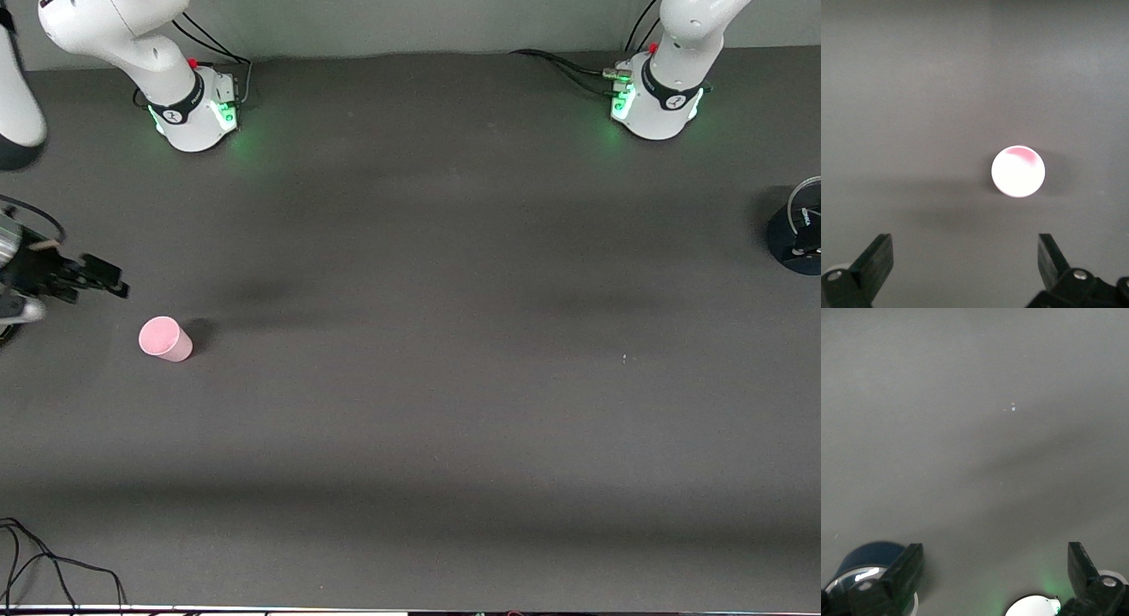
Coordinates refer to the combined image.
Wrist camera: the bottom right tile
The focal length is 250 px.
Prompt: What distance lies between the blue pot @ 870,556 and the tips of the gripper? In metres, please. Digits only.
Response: 0.445

